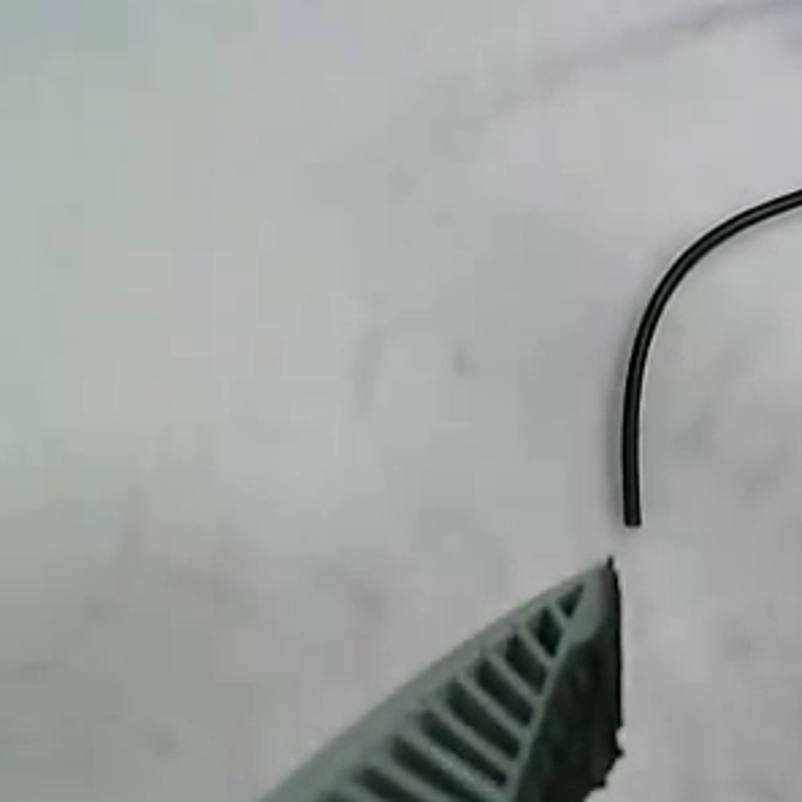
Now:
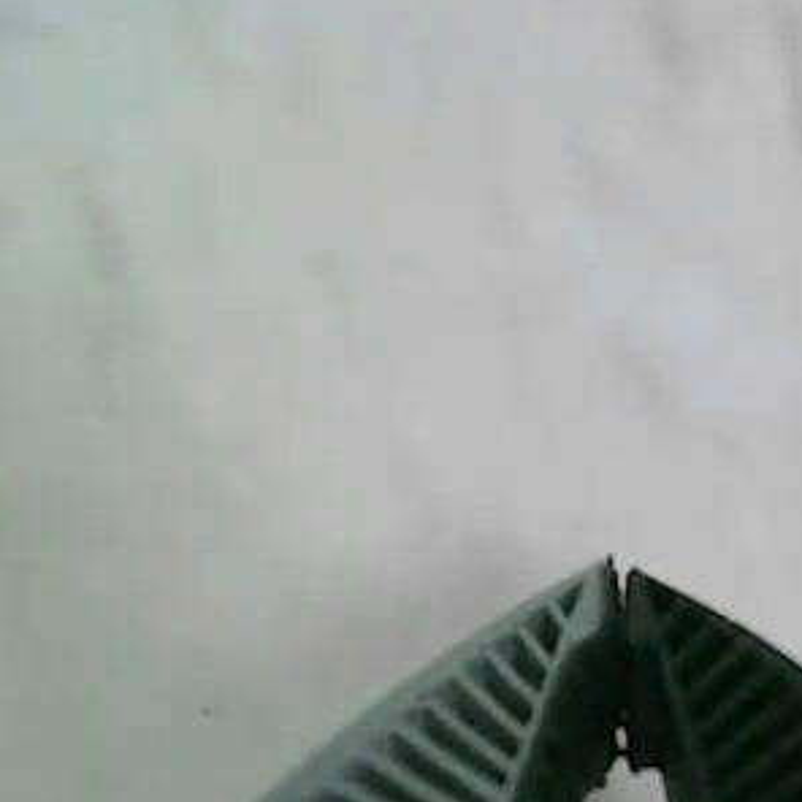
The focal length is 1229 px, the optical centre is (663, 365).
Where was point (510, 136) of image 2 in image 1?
hidden
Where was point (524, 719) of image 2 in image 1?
on the gripper
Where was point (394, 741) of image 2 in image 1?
on the gripper
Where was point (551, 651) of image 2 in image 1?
on the gripper
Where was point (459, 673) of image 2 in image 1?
on the gripper
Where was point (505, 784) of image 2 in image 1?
on the gripper
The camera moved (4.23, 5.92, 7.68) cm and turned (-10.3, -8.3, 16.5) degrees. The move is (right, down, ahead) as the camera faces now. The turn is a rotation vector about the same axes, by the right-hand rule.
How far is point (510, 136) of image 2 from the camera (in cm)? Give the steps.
In image 1: hidden, so can't triangulate
Depth ≈ 14.1 cm
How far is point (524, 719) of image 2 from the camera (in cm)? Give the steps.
In image 1: it moves with the camera, so can't triangulate
Depth ≈ 10.8 cm
